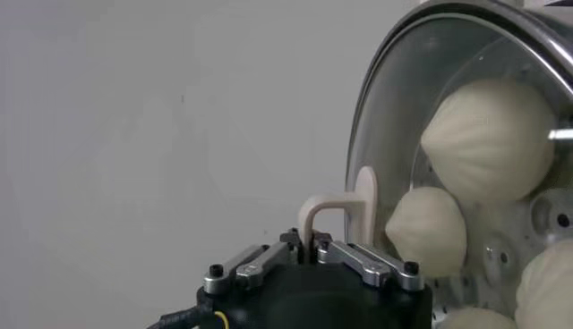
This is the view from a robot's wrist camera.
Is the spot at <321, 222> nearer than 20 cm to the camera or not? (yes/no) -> no
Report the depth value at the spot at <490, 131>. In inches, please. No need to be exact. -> 6 in
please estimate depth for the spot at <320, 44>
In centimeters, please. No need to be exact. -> 48 cm
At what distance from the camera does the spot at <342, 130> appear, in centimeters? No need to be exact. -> 49 cm
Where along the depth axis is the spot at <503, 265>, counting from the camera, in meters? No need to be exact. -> 0.19 m
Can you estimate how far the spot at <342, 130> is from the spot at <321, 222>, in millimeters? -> 160 mm
